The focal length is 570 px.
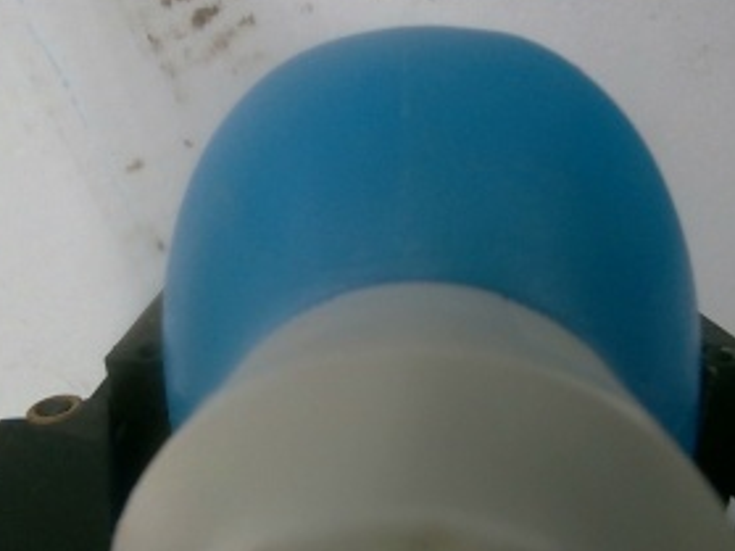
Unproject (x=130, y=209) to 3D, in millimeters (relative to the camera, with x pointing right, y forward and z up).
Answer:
(-93, 219, 26)

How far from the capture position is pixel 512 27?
0.628 feet

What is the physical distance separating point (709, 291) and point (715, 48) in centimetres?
8.2

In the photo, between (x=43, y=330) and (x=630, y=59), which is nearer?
(x=630, y=59)

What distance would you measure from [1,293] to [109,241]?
2.23 inches

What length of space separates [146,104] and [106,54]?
23 mm

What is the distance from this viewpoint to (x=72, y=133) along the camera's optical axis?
0.214m

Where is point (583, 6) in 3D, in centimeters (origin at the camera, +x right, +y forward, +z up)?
(7.1, 18.8, 8.8)

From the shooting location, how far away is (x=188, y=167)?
8.39 inches

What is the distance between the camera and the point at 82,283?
0.229 m

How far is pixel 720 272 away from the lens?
8.05 inches

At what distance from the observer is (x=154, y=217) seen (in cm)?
21.9

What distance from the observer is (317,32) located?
0.197 metres

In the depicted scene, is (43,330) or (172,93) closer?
(172,93)

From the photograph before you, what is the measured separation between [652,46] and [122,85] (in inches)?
7.30

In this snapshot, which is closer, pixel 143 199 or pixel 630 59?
pixel 630 59

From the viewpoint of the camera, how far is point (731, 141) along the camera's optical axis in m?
0.194
